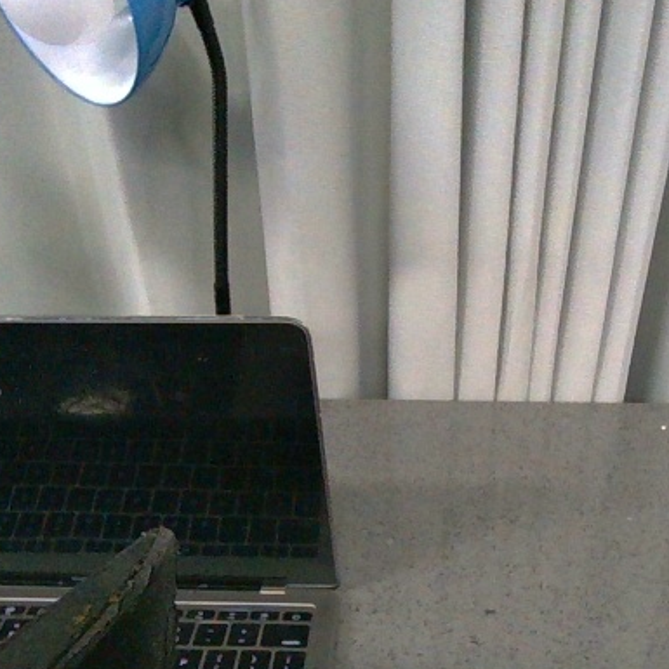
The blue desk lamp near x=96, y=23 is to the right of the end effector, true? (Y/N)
N
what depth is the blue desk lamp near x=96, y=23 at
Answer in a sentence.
The distance between the lens and the blue desk lamp near x=96, y=23 is 14.1 inches.
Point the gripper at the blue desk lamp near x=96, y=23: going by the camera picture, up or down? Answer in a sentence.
For pointing at the blue desk lamp near x=96, y=23, the required shift in the wrist image is up.
